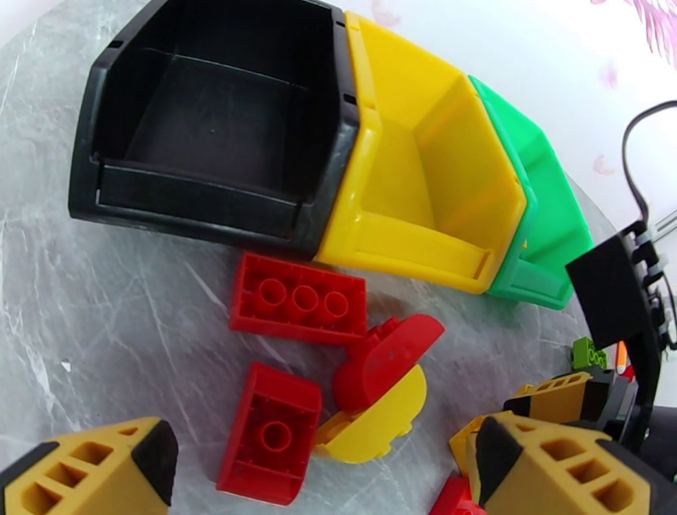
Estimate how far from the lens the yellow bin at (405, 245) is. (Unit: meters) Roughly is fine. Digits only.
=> 0.18
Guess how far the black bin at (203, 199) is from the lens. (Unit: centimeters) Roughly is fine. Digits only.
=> 14
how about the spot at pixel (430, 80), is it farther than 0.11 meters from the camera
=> Yes.
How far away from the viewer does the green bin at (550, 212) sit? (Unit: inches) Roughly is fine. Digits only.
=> 11
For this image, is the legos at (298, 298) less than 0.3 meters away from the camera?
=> Yes.
